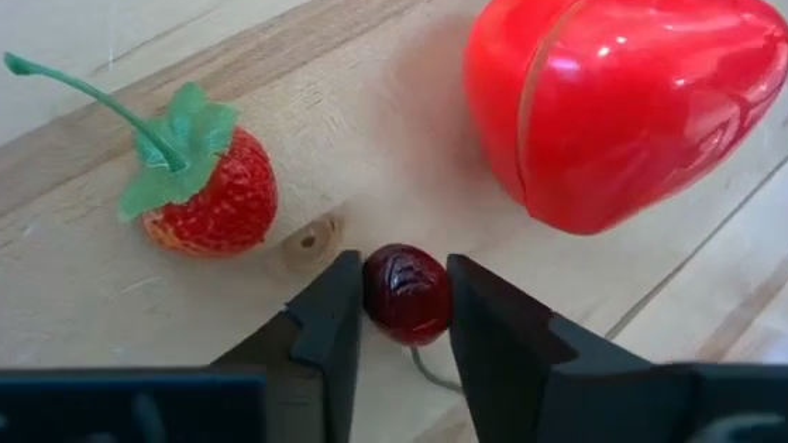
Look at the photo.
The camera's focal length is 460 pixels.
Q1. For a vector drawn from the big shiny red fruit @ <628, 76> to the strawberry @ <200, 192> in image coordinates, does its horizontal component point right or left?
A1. left

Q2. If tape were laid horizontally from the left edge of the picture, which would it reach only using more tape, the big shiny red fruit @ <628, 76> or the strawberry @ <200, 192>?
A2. the big shiny red fruit

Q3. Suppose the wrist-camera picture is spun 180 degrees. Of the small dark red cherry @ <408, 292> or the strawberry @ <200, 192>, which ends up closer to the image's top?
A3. the small dark red cherry

